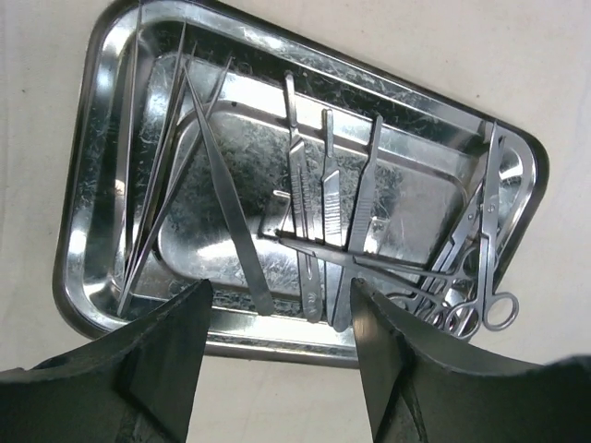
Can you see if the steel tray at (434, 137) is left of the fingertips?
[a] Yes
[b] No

[b] No

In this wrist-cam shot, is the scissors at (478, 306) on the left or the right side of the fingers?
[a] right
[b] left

[a] right

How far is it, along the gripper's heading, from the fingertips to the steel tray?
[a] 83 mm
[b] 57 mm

[a] 83 mm

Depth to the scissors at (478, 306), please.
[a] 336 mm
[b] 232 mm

[b] 232 mm

